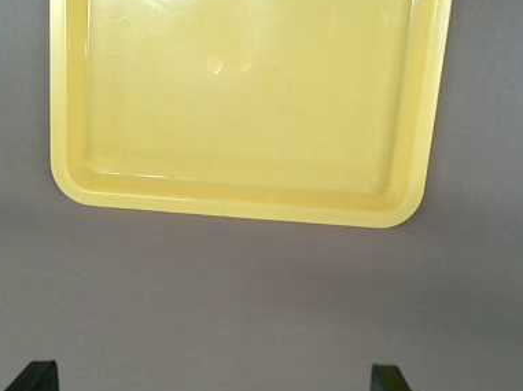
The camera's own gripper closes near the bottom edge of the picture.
gripper advance to level with the yellow tray located at (243,58) (centimetres) ... 32.7
side offset from the gripper to the yellow tray located at (243,58) (centimetres) ... right 0.4
up-down alignment to the yellow tray located at (243,58), tool frame (centimetres) ... up 13.4
